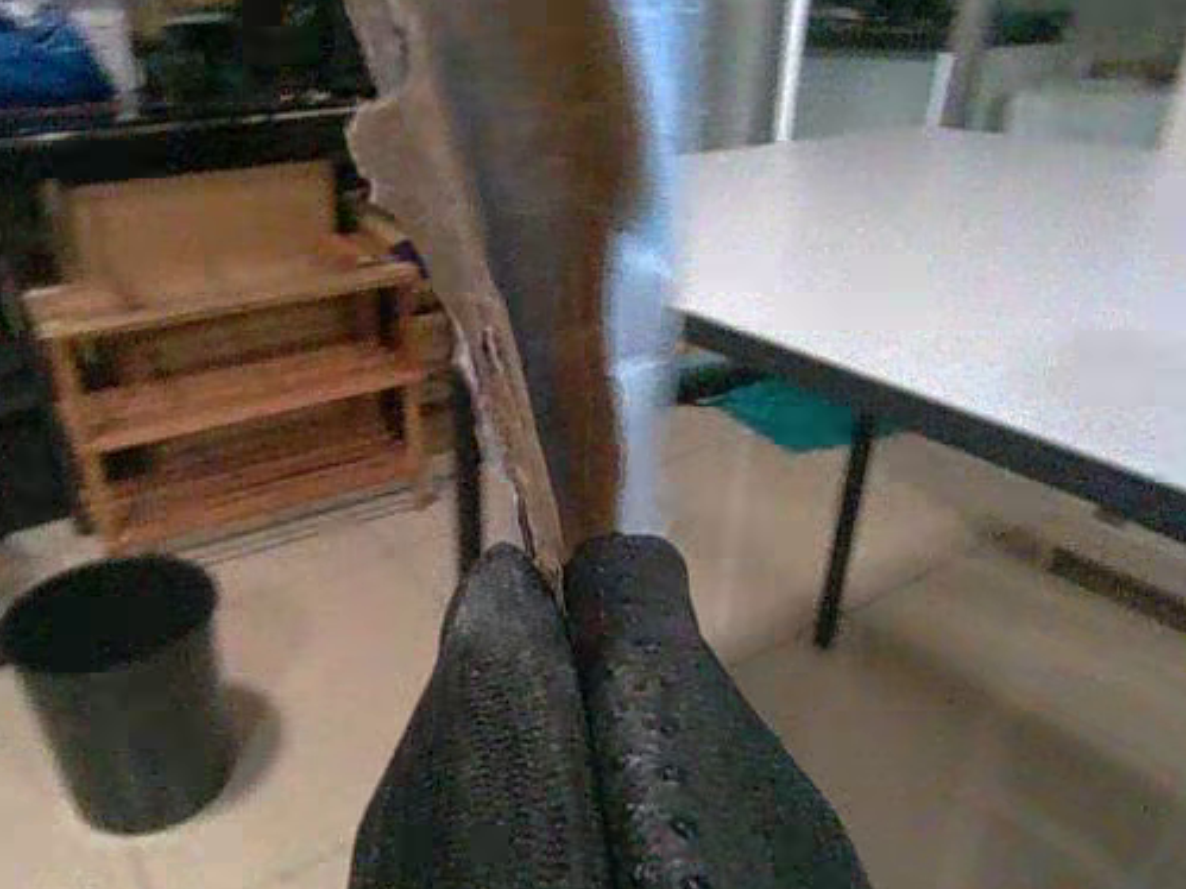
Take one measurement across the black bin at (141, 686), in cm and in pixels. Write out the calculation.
True size ≈ 18.6 cm
Opposite edges: (44, 734), (215, 651)
Size in the image = √((215 − 44)² + (734 − 651)²) = 190 px
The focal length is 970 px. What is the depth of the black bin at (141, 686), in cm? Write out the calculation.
Distance from the camera = focal length × true size / size in the image = 970 × 18.6 / 190 = 95.0 cm
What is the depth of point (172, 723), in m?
0.986
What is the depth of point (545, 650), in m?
0.077
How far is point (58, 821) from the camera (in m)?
1.061
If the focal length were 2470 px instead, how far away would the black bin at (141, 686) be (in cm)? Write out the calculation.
Distance from the camera = focal length × true size / size in the image = 2470 × 18.6 / 190 = 241.8 cm
